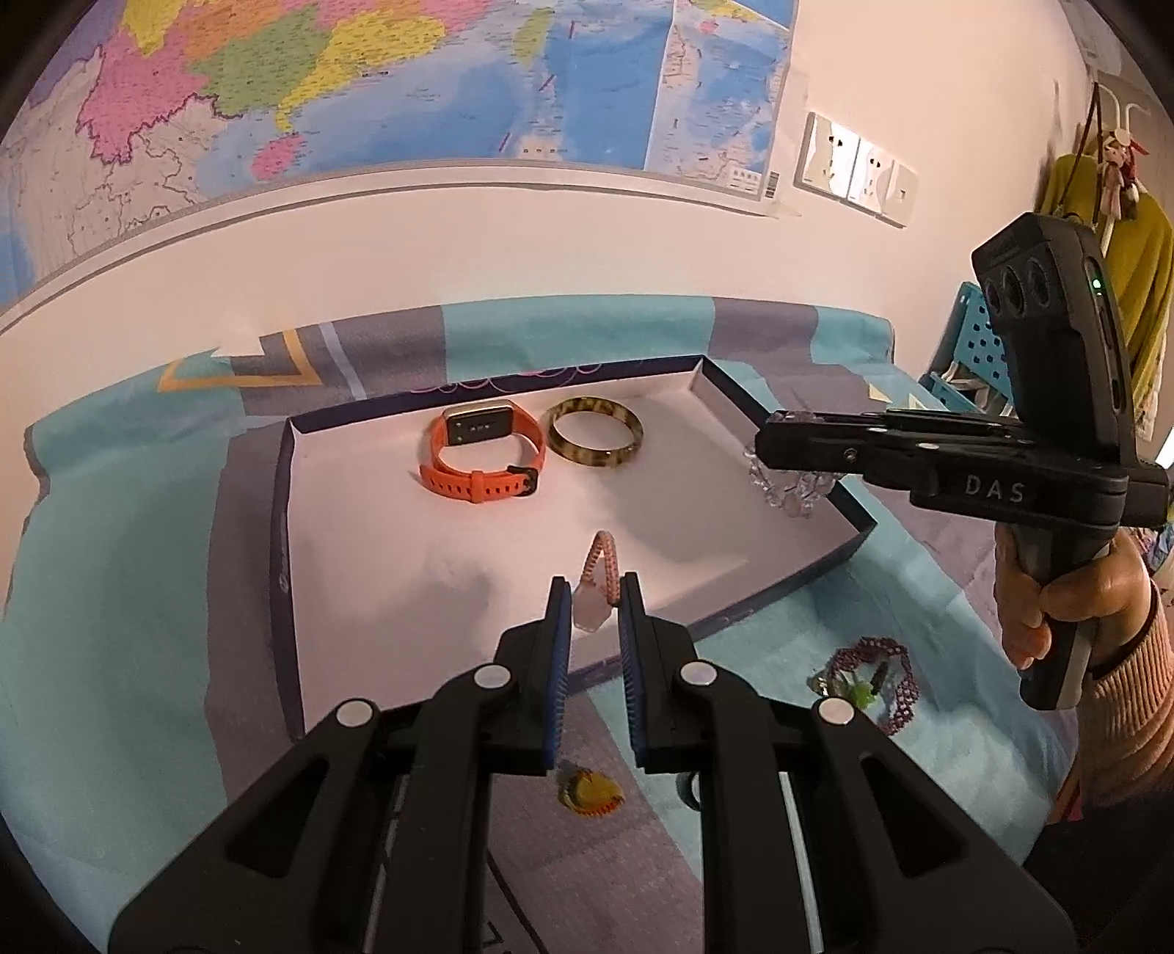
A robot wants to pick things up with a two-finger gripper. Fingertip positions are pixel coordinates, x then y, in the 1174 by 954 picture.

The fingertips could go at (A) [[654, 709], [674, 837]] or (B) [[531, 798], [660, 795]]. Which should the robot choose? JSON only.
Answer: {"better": "B", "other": "misses"}

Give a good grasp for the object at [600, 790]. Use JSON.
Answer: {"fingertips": [[567, 745], [625, 834]]}

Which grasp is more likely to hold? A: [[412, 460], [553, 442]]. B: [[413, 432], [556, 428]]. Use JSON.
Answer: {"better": "A", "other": "blocked"}

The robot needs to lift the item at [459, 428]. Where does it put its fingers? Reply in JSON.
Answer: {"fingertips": [[409, 460], [562, 456]]}

